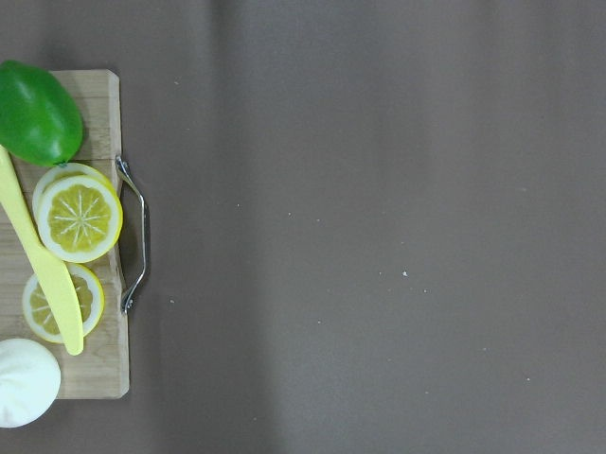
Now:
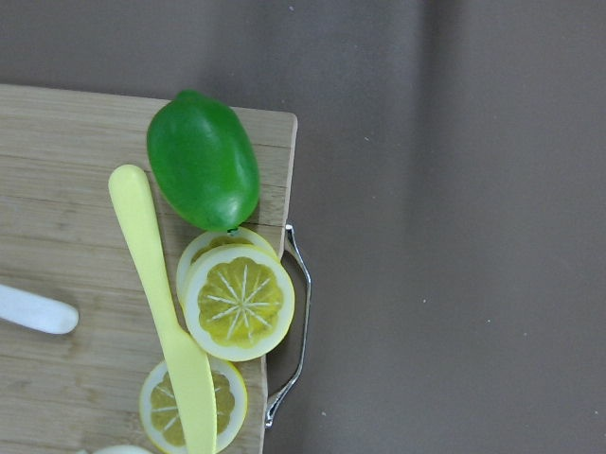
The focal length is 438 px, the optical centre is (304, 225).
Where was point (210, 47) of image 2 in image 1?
[43, 26]
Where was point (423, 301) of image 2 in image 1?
[237, 205]
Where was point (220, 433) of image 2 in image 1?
[84, 321]
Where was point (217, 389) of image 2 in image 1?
[77, 288]
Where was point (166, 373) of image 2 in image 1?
[37, 281]
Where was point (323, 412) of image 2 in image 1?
[171, 300]
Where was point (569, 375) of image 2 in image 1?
[355, 248]
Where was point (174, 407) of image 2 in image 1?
[47, 306]
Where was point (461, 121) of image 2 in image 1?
[249, 60]
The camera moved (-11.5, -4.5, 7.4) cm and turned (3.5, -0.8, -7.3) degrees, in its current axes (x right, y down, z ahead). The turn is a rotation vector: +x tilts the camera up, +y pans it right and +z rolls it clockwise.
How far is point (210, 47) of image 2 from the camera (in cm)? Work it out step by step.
Match in image 1: (43, 26)
Lens distortion: small
Corrected for the turn = (43, 26) rotated by (-3.5, 0.8, 7.3) degrees = (83, 29)
Disparity in x = 83 − 210 = -127 px
Pixels from centre = 83 − 304 = -221 px
Depth = (focal length × move right − pixels from centre × move ahead) ÷ disparity = (438 × (-11.5) − (-221) × 7.4) ÷ (-127) = (-5037 − (-1635.4)) ÷ (-127) = -3401.6 ÷ (-127) = 26.8 cm
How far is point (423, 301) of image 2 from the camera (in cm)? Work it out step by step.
Match in image 1: (237, 205)
Lens distortion: small
Corrected for the turn = (237, 205) rotated by (-3.5, 0.8, 7.3) degrees = (245, 224)
Disparity in x = 245 − 423 = -178 px
Pixels from centre = 245 − 304 = -59 px
Depth = (focal length × move right − pixels from centre × move ahead) ÷ disparity = (438 × (-11.5) − (-59) × 7.4) ÷ (-178) = (-5037 − (-436.6)) ÷ (-178) = -4600.4 ÷ (-178) = 25.8 cm
